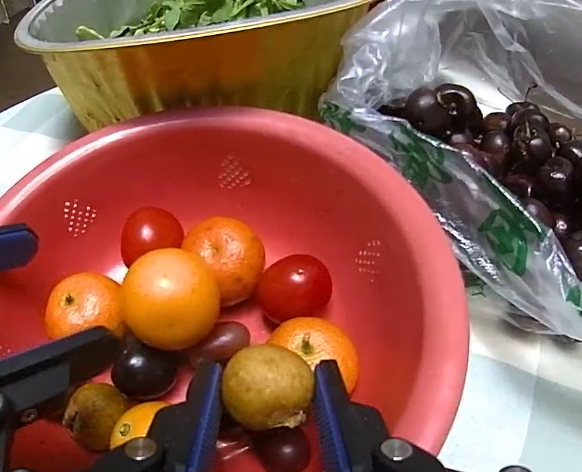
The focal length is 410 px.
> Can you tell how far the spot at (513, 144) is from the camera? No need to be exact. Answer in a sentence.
The distance between the lens and the spot at (513, 144) is 9 inches.
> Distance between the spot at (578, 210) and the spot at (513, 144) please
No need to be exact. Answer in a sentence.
The distance of the spot at (578, 210) from the spot at (513, 144) is about 2 inches.
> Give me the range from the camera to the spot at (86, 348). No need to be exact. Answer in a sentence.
The camera sees the spot at (86, 348) at a depth of 4 inches.
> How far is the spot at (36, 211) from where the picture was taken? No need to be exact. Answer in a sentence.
The distance from the camera to the spot at (36, 211) is 6 inches.
